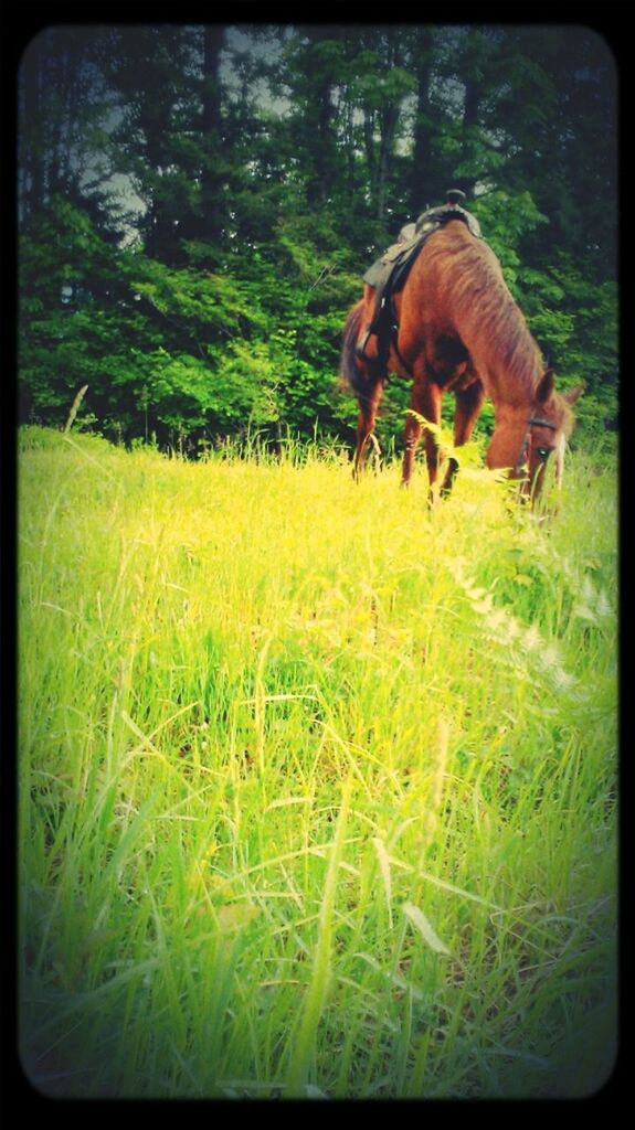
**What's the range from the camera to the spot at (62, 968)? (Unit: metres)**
About 2.623m

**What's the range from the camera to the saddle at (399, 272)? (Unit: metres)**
About 4.081m

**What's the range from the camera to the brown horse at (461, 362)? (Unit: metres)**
About 4.197m

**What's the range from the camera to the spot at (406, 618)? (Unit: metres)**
About 3.673m

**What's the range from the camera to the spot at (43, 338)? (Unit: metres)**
About 3.416m

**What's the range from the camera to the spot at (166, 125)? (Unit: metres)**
About 3.361m

